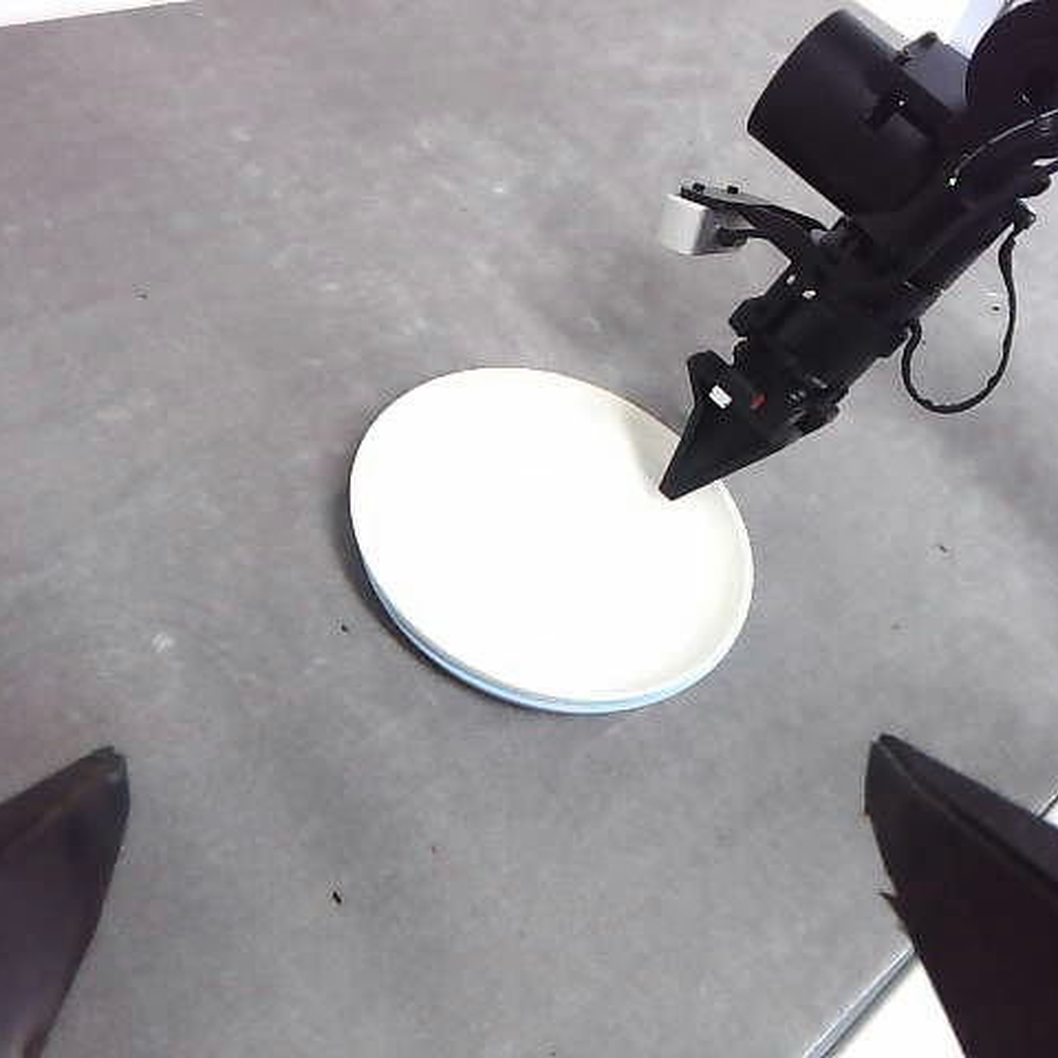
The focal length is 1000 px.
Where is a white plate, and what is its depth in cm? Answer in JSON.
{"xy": [521, 541], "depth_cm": 50.4}
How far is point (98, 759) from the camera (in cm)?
11.8
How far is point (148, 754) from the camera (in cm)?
41.1
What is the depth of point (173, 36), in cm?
72.6
